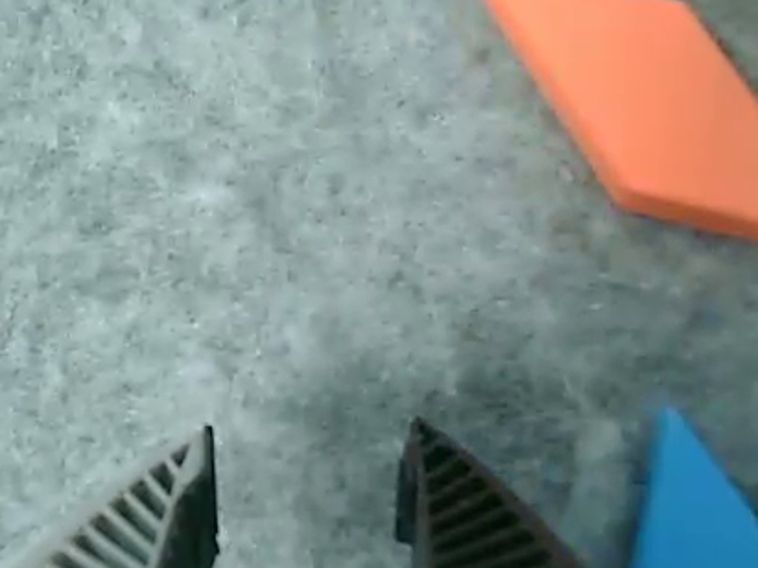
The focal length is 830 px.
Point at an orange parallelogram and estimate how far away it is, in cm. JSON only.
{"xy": [663, 117], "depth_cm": 13.5}
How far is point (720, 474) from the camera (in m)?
0.128
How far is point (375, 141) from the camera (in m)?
0.157
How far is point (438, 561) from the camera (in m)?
0.100
